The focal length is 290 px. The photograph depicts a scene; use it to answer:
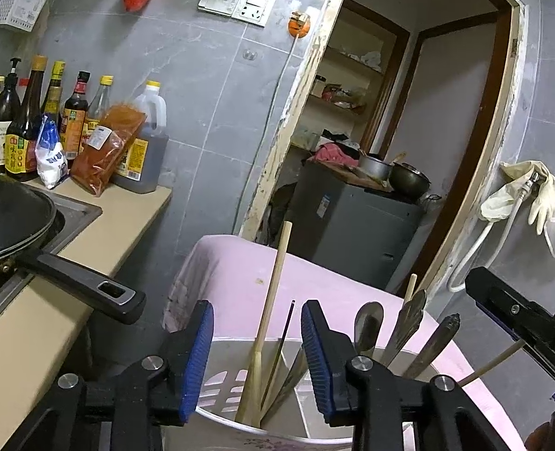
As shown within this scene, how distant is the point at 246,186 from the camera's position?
0.727 m

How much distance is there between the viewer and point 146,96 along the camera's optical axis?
53.9cm

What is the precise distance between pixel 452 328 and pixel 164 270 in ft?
2.527

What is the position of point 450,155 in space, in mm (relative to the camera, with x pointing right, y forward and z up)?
(843, 1179, 343)

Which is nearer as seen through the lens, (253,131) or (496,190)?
(253,131)

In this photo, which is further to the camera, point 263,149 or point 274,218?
point 274,218

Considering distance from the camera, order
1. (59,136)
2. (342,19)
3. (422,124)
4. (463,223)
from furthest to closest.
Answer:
(342,19)
(422,124)
(463,223)
(59,136)

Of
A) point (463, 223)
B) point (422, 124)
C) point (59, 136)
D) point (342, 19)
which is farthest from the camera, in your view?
point (342, 19)

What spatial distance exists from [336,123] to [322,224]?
1.095 meters

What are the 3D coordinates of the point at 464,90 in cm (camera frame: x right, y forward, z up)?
(97.3, 112.1, 69.5)

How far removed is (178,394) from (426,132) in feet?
5.594

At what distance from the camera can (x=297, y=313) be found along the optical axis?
392mm

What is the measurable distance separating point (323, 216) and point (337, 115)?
109.2 centimetres

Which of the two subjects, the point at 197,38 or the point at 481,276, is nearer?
the point at 481,276

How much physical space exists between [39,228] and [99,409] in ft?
1.185

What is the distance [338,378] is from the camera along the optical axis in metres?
0.074

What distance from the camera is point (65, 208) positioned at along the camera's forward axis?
0.400 metres

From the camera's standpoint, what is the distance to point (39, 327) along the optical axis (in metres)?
0.197

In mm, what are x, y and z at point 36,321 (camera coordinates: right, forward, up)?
(-241, 200, -96)

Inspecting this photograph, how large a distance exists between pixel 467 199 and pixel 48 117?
127.3cm

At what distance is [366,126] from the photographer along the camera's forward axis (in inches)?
76.89

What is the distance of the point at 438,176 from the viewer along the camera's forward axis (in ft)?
4.094

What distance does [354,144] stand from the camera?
196.0cm
